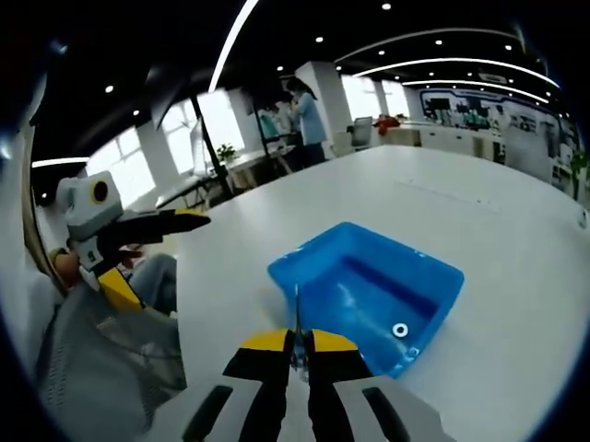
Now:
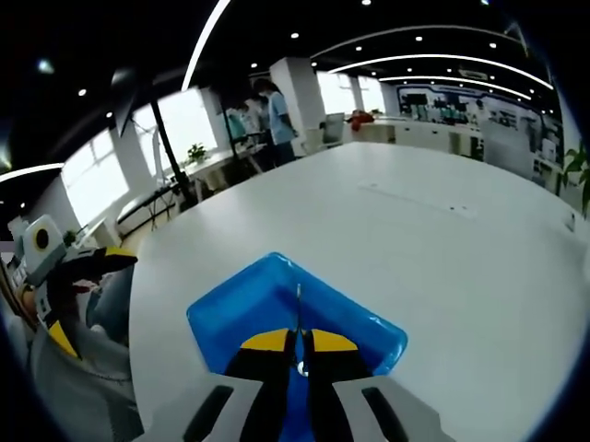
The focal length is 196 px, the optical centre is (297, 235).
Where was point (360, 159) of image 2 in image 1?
[393, 160]
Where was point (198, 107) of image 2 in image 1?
[226, 108]
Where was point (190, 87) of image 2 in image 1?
[217, 88]
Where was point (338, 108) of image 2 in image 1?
[364, 112]
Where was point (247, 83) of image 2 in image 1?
[278, 85]
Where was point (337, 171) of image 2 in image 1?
[374, 169]
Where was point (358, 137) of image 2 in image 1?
[385, 141]
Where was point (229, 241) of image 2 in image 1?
[281, 224]
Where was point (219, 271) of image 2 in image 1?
[277, 247]
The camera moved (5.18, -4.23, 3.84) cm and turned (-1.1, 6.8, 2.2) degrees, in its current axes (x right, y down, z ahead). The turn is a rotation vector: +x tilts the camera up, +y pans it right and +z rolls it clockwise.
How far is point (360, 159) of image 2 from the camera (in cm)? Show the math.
Match in image 1: (393, 160)
Lens distortion: too large to triangulate
Estimated depth: about 66.2 cm
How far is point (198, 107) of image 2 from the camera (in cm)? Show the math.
Match in image 1: (226, 108)
Lens distortion: too large to triangulate
Estimated depth: about 306.4 cm
